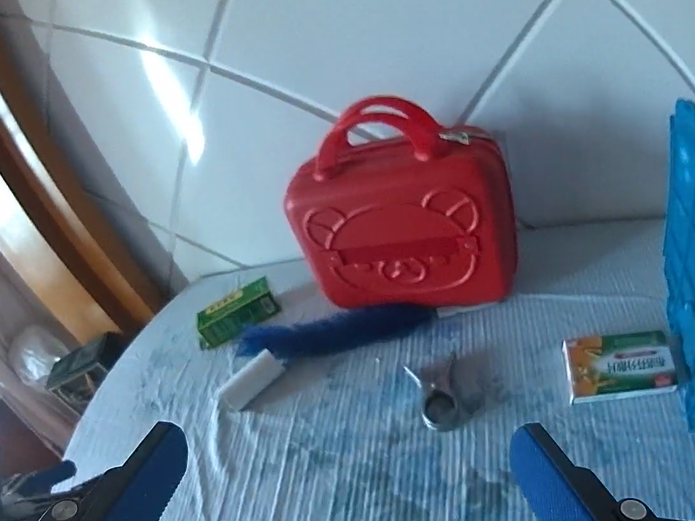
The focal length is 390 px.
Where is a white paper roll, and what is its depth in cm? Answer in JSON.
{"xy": [254, 379], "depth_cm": 55.1}
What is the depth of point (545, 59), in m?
0.414
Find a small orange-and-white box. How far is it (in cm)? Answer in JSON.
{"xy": [621, 366], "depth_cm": 36.6}
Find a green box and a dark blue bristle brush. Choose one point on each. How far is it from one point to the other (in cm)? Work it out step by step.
Green box: pixel (238, 309), depth ≈ 65.6 cm
Dark blue bristle brush: pixel (341, 330), depth ≈ 57.2 cm
Difference across the image ≈ 18.3 cm
Depth difference = 65.6 - 57.2 = 8.4 cm
Straight-line distance = √(difference across the image² + depth difference²) = √(18.3² + 8.4²) = 20.1 cm
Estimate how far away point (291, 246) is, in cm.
78.2
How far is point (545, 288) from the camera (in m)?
0.511
